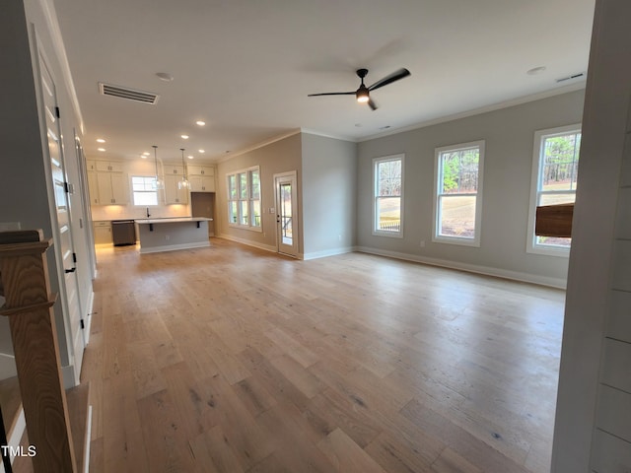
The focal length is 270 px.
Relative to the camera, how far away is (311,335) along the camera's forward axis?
9.07ft

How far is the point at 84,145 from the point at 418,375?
29.5 ft

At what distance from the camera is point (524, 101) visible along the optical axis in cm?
432

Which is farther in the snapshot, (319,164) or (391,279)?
(319,164)

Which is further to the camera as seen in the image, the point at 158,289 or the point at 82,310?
the point at 158,289

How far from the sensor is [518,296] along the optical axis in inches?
150

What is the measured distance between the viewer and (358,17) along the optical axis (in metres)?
2.42

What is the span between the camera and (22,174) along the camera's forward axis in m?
1.61

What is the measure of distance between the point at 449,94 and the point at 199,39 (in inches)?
138

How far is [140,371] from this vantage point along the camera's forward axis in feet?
7.29

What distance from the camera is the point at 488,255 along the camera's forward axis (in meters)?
4.92

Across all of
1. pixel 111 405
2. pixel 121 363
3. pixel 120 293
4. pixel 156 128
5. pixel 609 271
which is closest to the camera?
pixel 609 271

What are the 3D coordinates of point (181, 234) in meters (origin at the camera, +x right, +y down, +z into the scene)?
(-3.82, -0.07, 7.84)

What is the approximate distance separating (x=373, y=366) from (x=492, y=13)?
10.4ft

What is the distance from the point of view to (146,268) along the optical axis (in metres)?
5.62

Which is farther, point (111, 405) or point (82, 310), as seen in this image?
point (82, 310)

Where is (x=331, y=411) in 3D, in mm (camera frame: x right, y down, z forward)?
(105, 1133, 1775)

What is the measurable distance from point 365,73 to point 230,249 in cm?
573

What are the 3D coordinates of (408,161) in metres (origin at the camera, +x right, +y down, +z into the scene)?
(2.04, -1.65, 6.00)

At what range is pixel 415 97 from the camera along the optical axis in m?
4.24

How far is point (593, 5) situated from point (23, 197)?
442 cm

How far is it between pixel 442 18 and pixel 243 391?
3.50m

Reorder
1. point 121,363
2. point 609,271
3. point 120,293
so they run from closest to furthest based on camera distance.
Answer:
1. point 609,271
2. point 121,363
3. point 120,293
